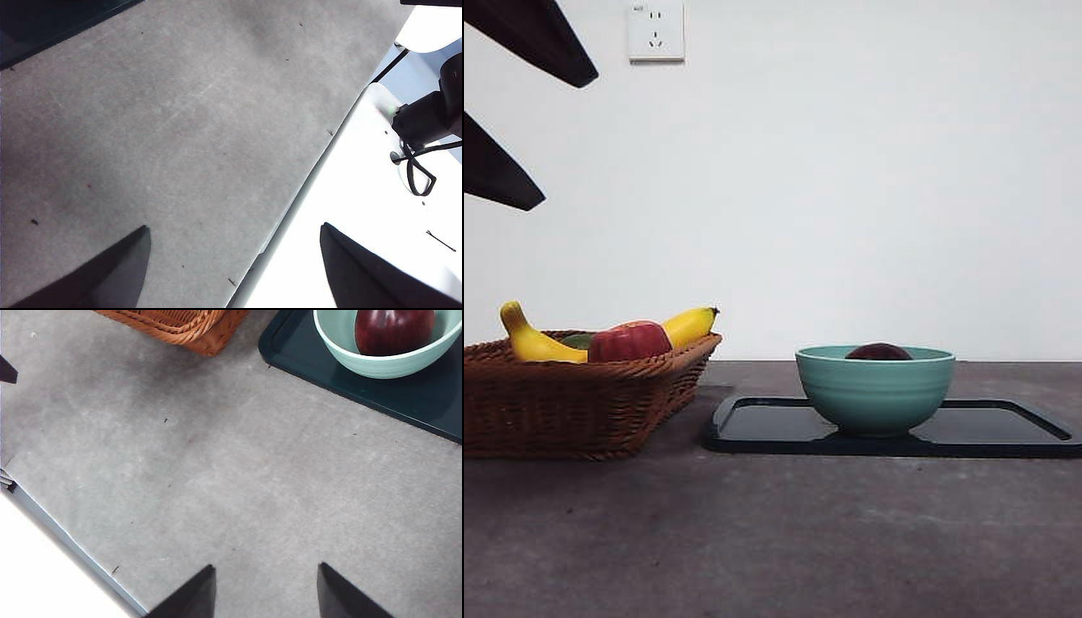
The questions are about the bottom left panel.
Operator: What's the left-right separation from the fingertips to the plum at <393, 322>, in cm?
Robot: right by 9.6 centimetres
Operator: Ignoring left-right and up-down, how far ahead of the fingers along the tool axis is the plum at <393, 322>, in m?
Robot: approximately 0.198 metres
